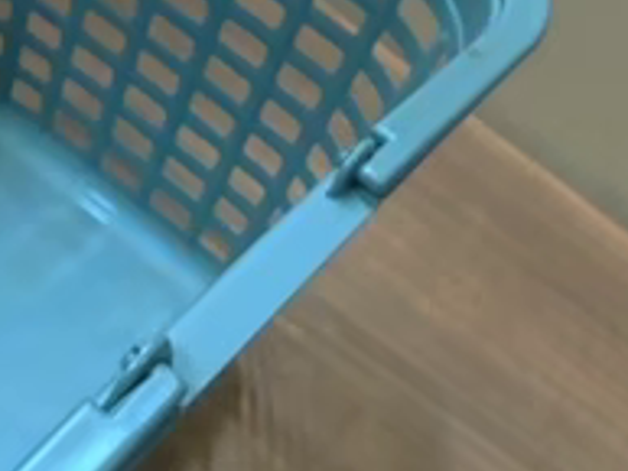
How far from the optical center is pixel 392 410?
60.5 cm

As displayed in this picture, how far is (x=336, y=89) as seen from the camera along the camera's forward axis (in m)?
0.481

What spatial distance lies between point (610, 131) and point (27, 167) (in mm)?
412

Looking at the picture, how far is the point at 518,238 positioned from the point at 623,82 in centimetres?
13.1

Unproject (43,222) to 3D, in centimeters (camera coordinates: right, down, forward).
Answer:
(-14.6, -0.6, 57.3)

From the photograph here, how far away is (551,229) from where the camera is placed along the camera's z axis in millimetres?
753

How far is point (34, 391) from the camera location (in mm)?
510

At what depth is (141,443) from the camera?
23.1 centimetres

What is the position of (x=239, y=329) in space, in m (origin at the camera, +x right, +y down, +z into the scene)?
(-0.018, 0.024, 0.260)

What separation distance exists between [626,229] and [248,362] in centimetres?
33.5

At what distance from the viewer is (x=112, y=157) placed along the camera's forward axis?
0.587 metres

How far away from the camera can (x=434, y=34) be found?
1.397ft

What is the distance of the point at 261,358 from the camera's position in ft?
1.963

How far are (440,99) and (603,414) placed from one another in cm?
38.9

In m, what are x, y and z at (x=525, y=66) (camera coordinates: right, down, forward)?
(0.154, -0.122, 0.773)

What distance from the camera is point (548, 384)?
659mm

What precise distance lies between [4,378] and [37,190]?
0.122 meters
